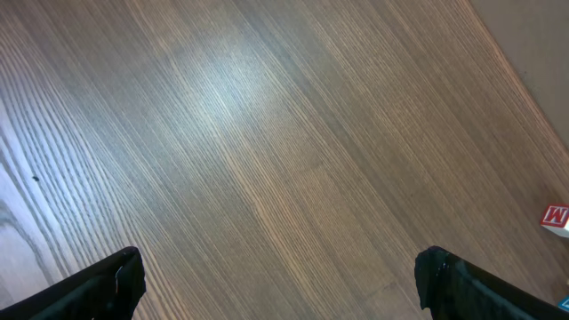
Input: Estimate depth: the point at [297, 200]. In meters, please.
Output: Around 0.341 m
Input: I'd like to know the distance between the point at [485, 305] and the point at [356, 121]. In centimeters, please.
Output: Around 30.1 cm
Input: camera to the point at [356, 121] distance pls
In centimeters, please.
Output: Around 35.4 cm
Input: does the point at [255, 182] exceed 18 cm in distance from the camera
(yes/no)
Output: Yes
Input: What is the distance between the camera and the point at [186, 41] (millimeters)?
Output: Around 349 mm
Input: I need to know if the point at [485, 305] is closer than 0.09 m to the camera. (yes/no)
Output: Yes
